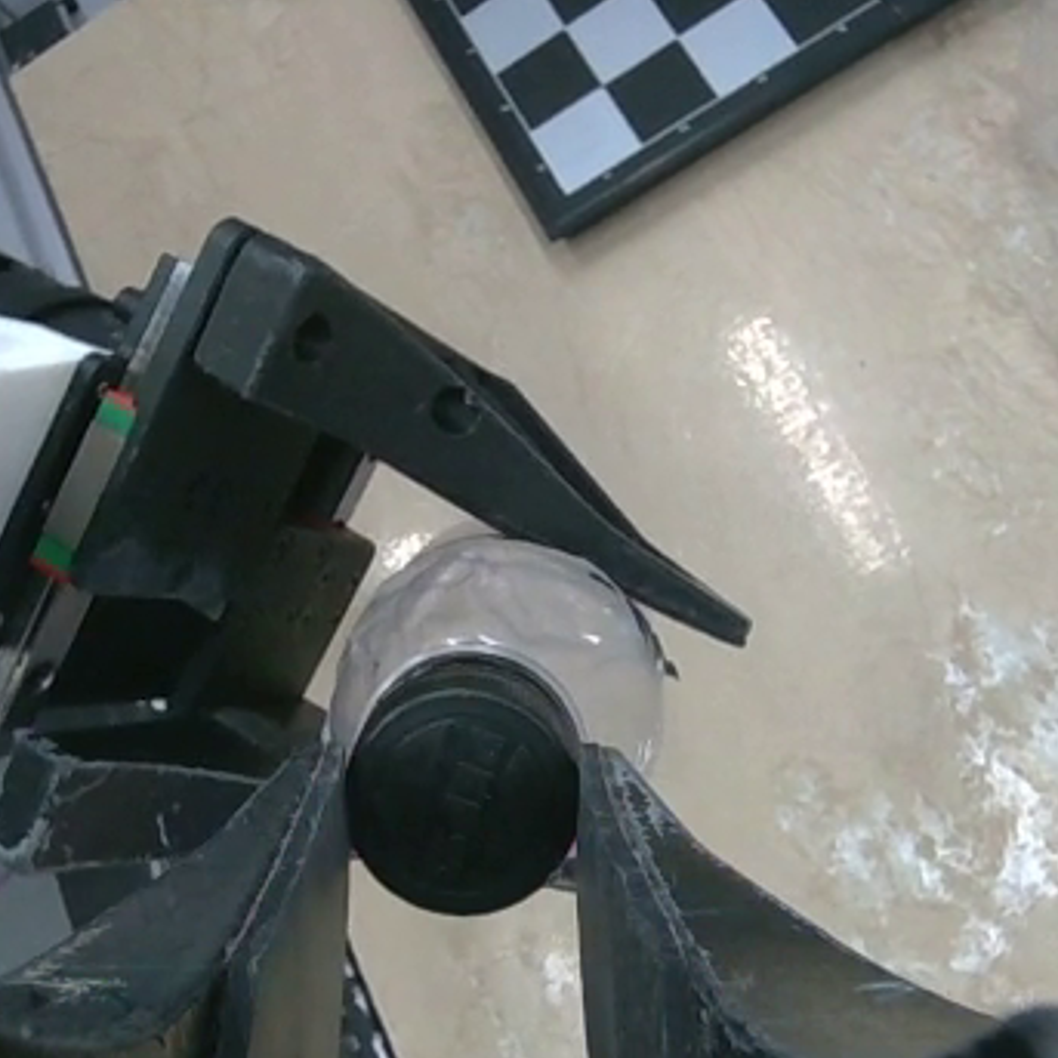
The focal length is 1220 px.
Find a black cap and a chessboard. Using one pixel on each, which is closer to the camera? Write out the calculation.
Black cap: at (464, 760), depth: about 14.3 cm
Chessboard: at (621, 13), depth: about 50.6 cm
Compare the depths: 14.3 < 50.6
Closer to the camera: black cap
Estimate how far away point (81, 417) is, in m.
0.18
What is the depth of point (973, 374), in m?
0.45
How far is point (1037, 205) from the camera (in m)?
0.46
